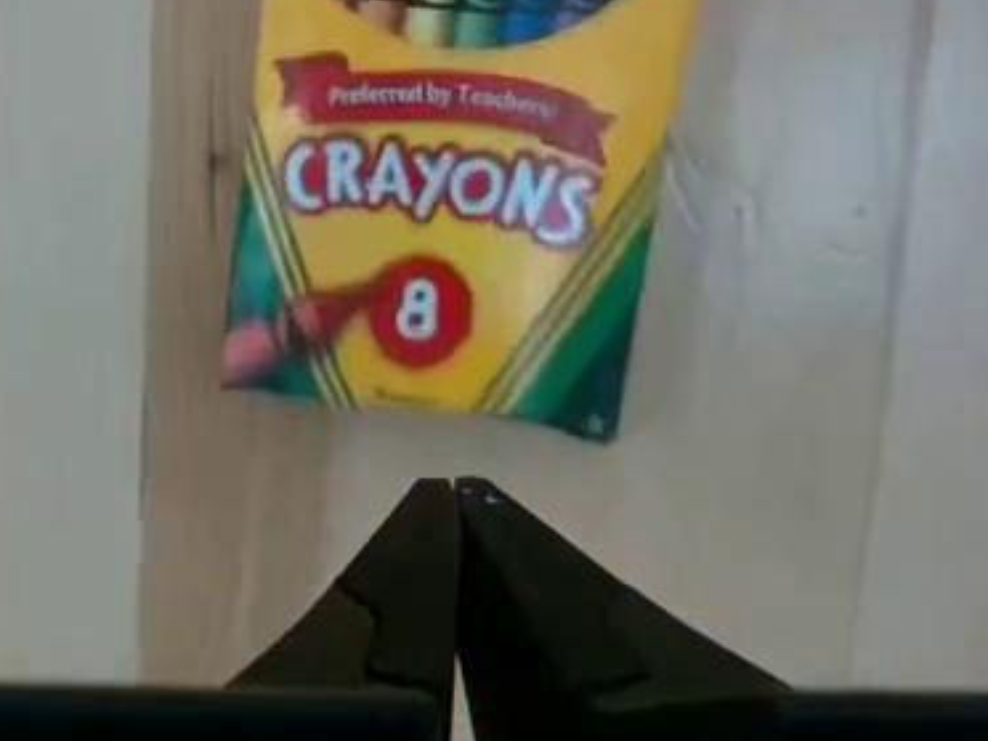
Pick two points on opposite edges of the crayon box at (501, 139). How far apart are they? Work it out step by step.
Physical span ~ 6.8 cm
Edges: (253, 104), (663, 163)
Span in the image = sqrt((663 - 253)**2 + (163 - 104)**2) = 414 px
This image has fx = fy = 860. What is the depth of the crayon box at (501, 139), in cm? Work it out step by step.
Depth = focal length * physical span / span in the image = 860 * 6.8 / 414 = 14.1 cm
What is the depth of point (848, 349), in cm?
14.6
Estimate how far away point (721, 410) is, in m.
0.15
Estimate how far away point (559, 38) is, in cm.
13.4
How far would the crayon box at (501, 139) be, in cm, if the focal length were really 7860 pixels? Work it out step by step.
Depth = focal length * physical span / span in the image = 7860 * 6.8 / 414 = 129.1 cm
